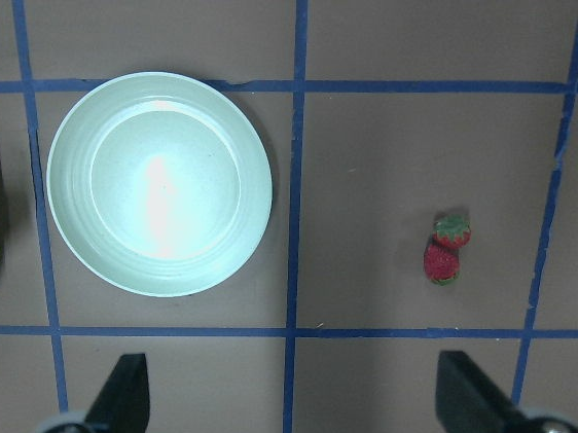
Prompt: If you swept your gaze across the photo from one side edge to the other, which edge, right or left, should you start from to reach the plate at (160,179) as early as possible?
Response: left

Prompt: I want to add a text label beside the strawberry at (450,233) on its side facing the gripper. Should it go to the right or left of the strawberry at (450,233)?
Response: left

